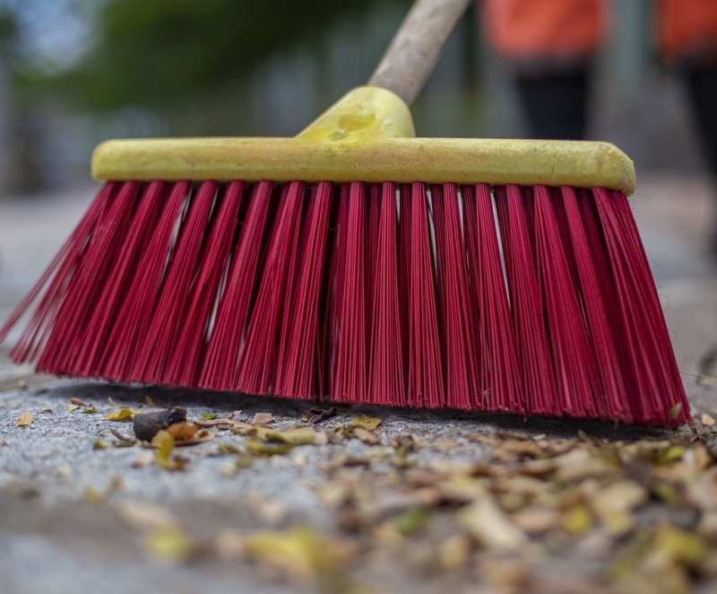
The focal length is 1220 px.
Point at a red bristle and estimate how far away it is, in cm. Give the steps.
Position in the image: (639, 317)
Opposite edges: (605, 189), (666, 423)
Apparent size = sqrt((666 - 605)^2 + (423 - 189)^2) = 242 px
Actual size: about 11.7 cm
Depth = focal length * actual size / apparent size = 1220 * 11.7 / 242 = 59.0 cm
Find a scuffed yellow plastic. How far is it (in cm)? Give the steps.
Position in the image: (366, 153)
Opposite edges: (97, 149), (630, 162)
Apparent size = sqrt((630 - 97)^2 + (162 - 149)^2) = 533 px
Actual size: about 28.4 cm
Depth = focal length * actual size / apparent size = 1220 * 28.4 / 533 = 65.0 cm
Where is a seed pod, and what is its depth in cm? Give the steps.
Position in the image: (157, 422)
Opposite edges: (134, 431), (185, 411)
Apparent size = sqrt((185 - 134)^2 + (431 - 411)^2) = 55 px
Actual size: about 2.6 cm
Depth = focal length * actual size / apparent size = 1220 * 2.6 / 55 = 57.7 cm
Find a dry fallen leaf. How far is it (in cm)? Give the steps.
Position in the image: (298, 554)
Opposite edges: (244, 545), (347, 562)
Apparent size = sqrt((347 - 244)^2 + (562 - 545)^2) = 104 px
Actual size: about 3.8 cm
Depth = focal length * actual size / apparent size = 1220 * 3.8 / 104 = 44.6 cm
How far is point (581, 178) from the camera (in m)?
0.62
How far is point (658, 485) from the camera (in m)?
0.49
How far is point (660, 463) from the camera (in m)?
0.53
